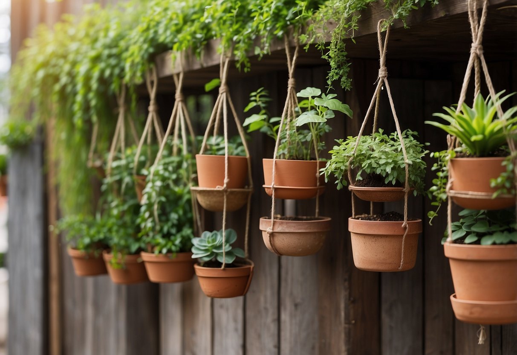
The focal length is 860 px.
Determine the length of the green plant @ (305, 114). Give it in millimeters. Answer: Estimated 271 mm.
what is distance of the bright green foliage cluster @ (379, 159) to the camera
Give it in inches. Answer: Depth: 72 in.
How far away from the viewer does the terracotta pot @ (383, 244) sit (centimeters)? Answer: Roughly 185 cm.
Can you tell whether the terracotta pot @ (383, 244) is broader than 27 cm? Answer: no
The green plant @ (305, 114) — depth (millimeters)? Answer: Looks like 2003 mm.
